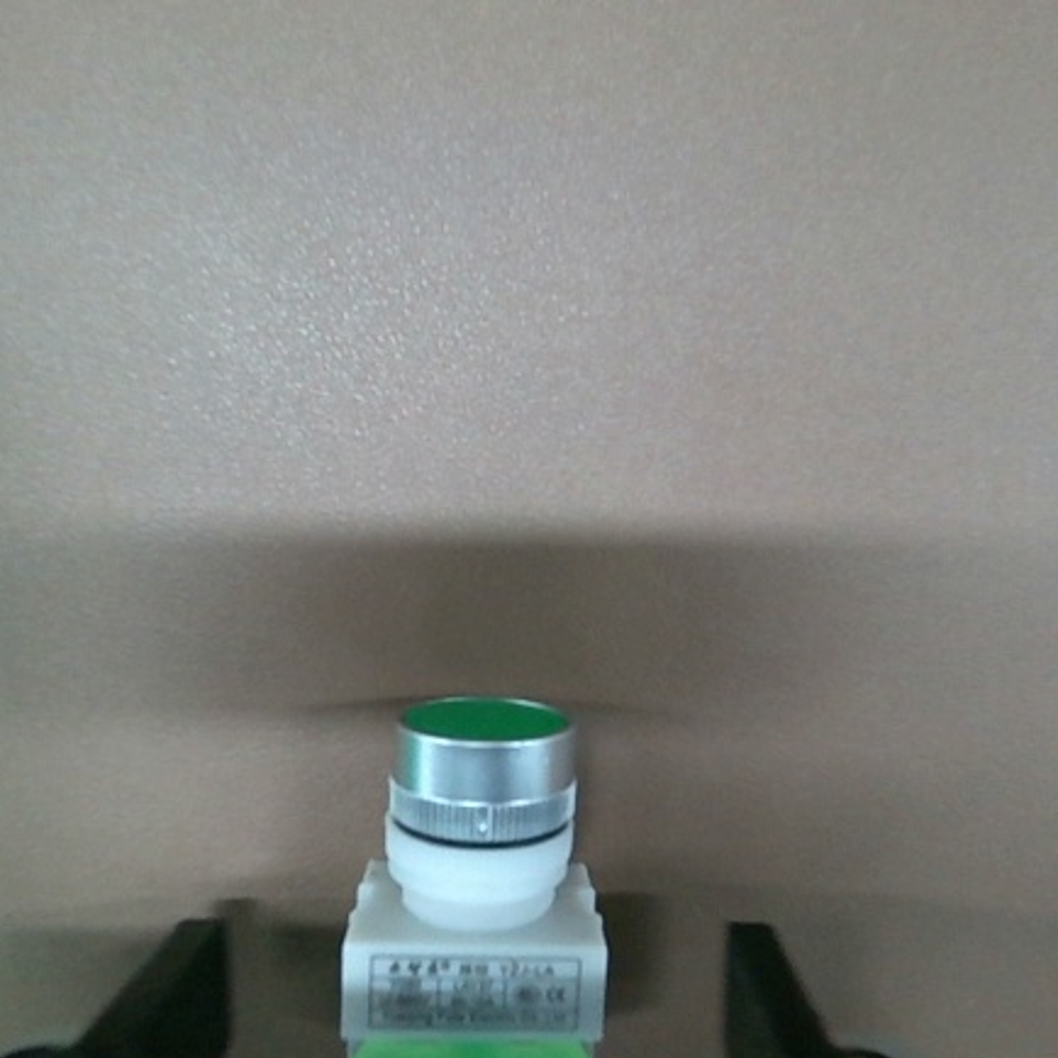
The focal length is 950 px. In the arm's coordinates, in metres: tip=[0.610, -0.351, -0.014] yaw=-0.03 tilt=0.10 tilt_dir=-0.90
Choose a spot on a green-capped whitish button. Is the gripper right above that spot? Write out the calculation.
Green-capped whitish button: at (474, 830)
Where the gripper would land: (477, 952)
Error right in the picture ≈ 0.001 m
Error up in the picture ≈ 0.033 m
Picture right, in the arm's axes = (cos(yaw), sin(yaw)) = (cos(-0.03), sin(-0.03)) = (1.000, -0.030)
Picture up, in the arm's axes = (-sin(yaw), cos(yaw)) = (0.030, 1.000)
Move = error right * picture right + error up * picture up = 0.001 * (1.000, -0.030) + 0.033 * (0.030, 1.000) = (0.002, 0.033) m
Goal = tip + move = (0.610, -0.351) + (0.002, 0.033) = (0.612, -0.318) m
Length of the move = sqrt(0.002^2 + 0.033^2) = 0.033 m
Lined up (within 0.02 m)? 0.033 >= 0.02, so no
